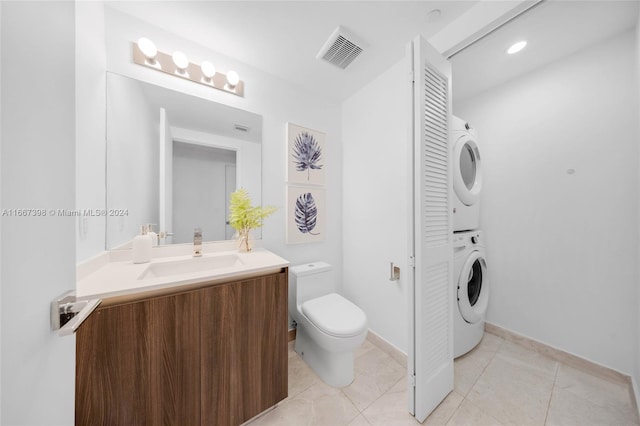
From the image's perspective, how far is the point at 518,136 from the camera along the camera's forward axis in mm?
1847

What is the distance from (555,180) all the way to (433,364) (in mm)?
1737

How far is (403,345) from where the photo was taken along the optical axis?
166cm

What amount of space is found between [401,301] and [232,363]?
1253 millimetres

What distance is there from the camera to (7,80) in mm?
338

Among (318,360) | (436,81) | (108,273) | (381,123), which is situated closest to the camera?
(108,273)

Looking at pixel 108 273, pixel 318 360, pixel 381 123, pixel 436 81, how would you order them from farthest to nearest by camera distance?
1. pixel 381 123
2. pixel 318 360
3. pixel 436 81
4. pixel 108 273

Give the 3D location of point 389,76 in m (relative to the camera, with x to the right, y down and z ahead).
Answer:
(0.58, -1.15, 1.75)

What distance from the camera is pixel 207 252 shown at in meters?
1.55

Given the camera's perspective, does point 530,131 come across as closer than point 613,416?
No

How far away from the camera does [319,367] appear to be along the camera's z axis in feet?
4.93

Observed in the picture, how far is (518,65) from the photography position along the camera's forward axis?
1.70 metres

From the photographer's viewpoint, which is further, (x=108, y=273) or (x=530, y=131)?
(x=530, y=131)

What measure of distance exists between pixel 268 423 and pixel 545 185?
2.63 meters

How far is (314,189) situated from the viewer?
2043 mm

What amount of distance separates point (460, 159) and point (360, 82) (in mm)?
1125

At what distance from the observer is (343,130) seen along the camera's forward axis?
226 centimetres

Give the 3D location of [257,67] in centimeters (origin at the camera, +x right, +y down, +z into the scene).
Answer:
(-53, -122, 175)

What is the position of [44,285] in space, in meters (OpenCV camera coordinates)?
(-0.55, 0.14, 0.42)

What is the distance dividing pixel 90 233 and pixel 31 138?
38.5 inches

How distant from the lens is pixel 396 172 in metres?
1.70

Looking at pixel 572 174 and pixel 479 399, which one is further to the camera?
pixel 572 174

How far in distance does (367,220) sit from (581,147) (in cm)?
165
